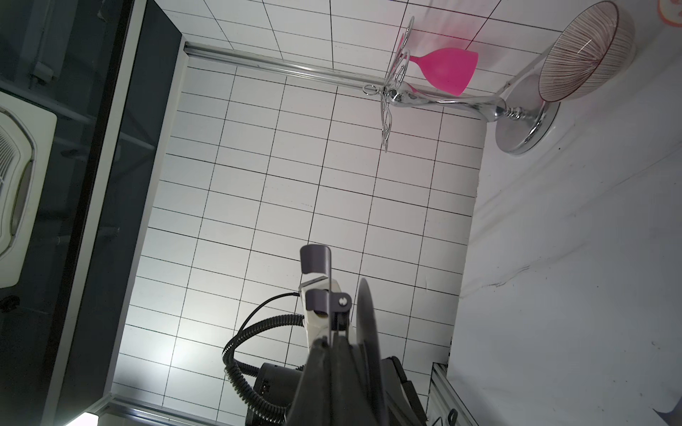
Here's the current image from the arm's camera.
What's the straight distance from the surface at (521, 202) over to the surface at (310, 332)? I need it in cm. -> About 49.3 centimetres.
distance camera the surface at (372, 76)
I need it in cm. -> About 75.2 centimetres.
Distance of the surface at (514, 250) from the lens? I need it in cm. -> About 46.9 centimetres.
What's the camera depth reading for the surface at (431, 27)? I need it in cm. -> About 53.4 centimetres.
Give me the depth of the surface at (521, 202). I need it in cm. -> About 47.1 centimetres.
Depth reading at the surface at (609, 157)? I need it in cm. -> About 32.7 centimetres.
